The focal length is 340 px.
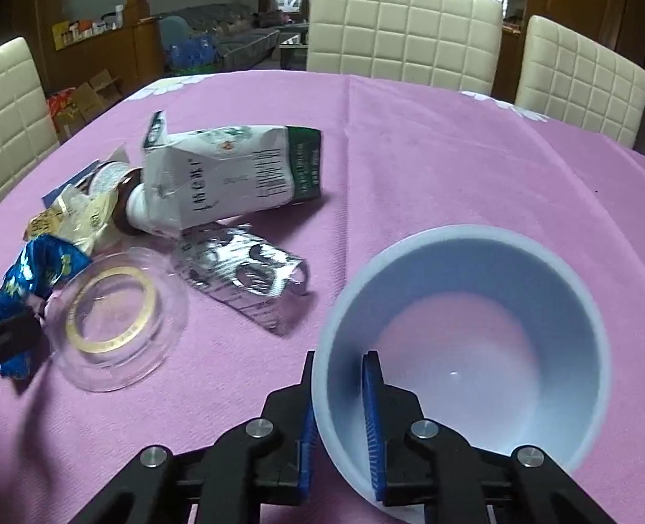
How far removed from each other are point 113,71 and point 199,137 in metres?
2.425

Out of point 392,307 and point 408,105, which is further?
point 408,105

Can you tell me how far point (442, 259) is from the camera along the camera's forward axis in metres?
0.115

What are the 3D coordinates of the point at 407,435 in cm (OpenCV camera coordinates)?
(2.0, 4.1, 7.3)

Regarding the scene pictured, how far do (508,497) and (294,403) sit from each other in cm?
6.1

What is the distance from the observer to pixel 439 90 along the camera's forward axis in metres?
0.483

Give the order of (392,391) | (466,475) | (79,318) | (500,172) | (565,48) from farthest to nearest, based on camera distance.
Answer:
1. (565,48)
2. (500,172)
3. (79,318)
4. (392,391)
5. (466,475)

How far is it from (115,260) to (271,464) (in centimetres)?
17.3

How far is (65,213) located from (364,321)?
18.3 cm

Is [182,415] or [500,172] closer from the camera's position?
[182,415]

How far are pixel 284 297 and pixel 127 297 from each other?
0.095 metres

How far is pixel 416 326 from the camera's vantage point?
0.128 m

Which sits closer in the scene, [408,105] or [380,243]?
[380,243]

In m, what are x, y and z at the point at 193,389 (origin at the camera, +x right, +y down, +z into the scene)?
(-0.057, 0.055, 0.136)

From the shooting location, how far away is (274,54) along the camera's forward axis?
3832mm

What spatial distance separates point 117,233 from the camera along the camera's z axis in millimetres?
191

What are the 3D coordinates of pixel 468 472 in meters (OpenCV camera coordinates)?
(0.030, 0.044, 0.058)

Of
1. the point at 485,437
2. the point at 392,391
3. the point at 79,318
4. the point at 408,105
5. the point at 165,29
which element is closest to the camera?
the point at 392,391

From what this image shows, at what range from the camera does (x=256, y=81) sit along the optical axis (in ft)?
1.546

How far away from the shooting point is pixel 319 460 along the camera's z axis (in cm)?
11.6

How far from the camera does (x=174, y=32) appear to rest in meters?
2.011

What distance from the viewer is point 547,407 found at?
0.104 metres

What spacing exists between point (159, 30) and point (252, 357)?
2.435m
